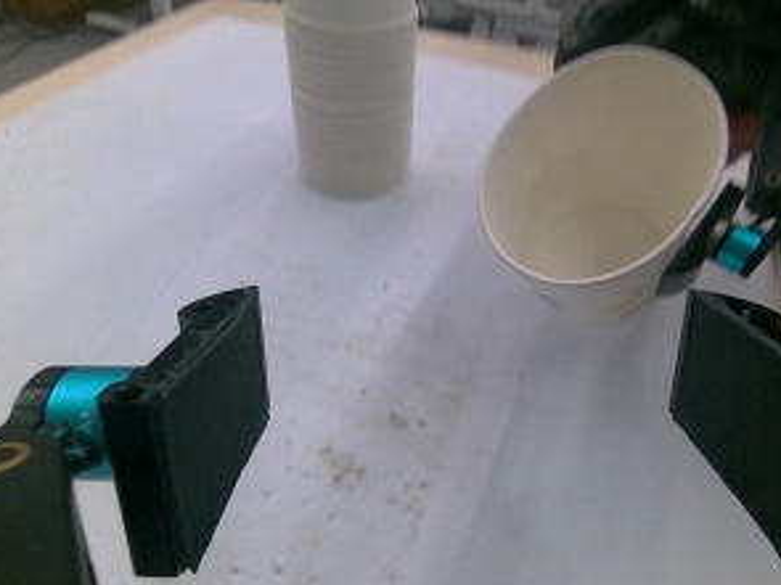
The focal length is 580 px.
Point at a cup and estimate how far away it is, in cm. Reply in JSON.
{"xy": [350, 35], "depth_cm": 28.7}
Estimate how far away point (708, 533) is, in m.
0.214
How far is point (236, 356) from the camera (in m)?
0.090
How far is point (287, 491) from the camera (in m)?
0.215
